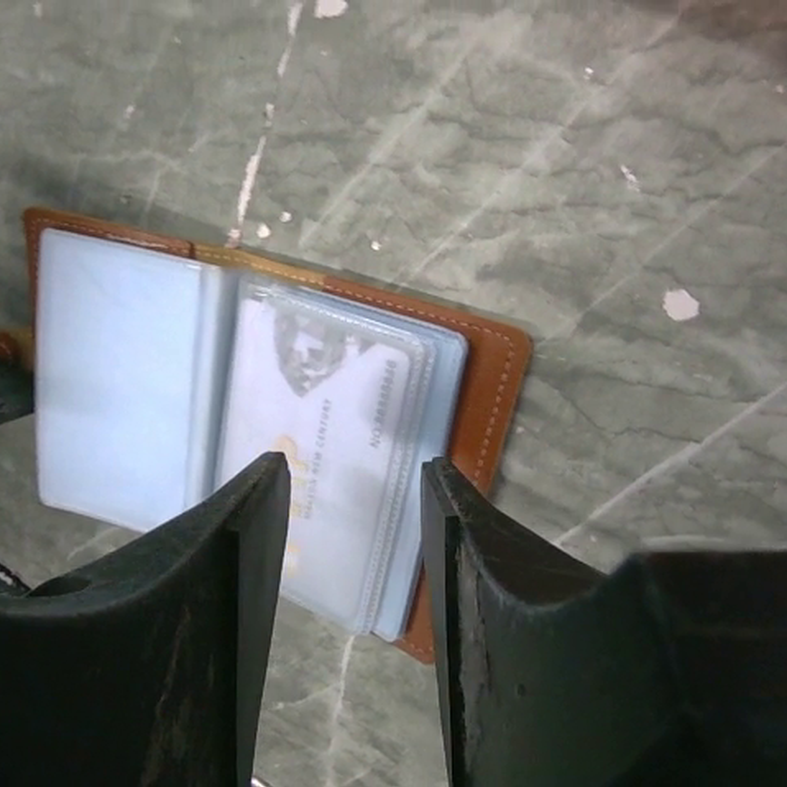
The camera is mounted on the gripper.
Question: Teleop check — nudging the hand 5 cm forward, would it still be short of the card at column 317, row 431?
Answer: nope

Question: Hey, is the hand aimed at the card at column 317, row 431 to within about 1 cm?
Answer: nope

